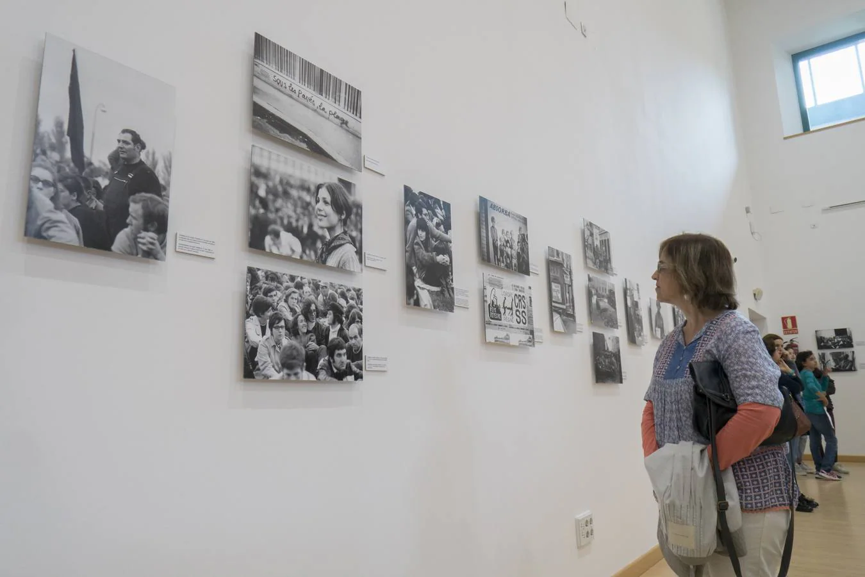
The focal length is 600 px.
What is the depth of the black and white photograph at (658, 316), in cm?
546.9
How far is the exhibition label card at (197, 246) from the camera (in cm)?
181.2
